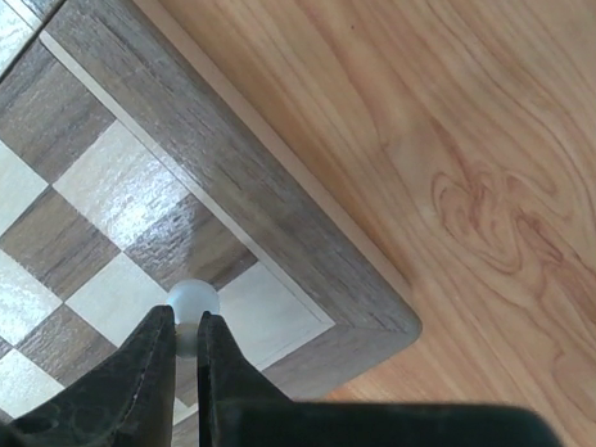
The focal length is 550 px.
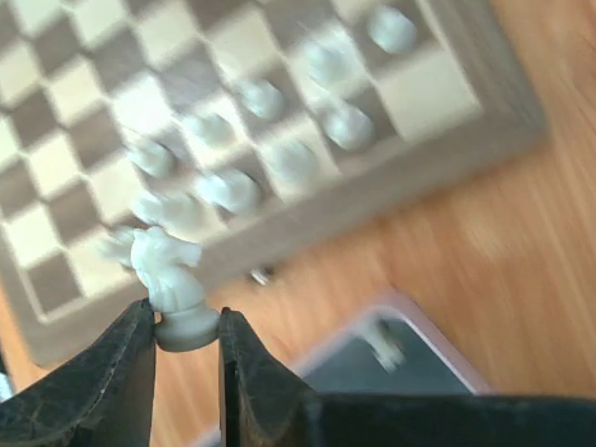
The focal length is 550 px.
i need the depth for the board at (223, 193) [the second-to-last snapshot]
The depth is 15.8 centimeters.
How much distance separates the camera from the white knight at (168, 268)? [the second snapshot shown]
Close to 13.2 centimeters.
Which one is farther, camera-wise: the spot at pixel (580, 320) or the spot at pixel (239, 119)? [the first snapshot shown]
The spot at pixel (580, 320), I'd say.
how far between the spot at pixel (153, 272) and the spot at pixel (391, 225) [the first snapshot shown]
Roughly 8.0 centimeters in a straight line.
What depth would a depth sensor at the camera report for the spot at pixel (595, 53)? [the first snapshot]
I'd say 16.9 centimeters.
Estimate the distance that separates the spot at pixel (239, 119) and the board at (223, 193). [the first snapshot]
Around 2.1 centimeters, point to point.
